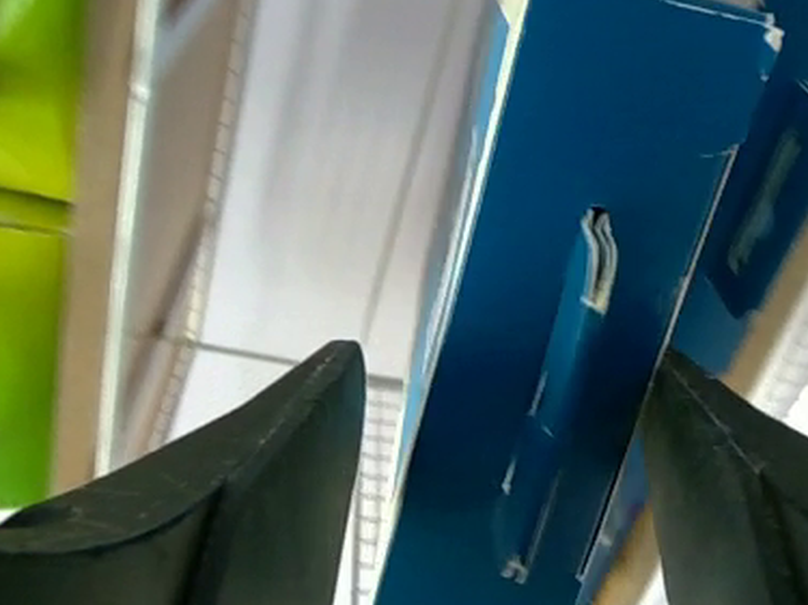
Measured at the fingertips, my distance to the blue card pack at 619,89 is 0.06m.
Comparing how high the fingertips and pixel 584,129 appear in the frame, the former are lower.
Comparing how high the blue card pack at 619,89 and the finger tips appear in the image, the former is higher.
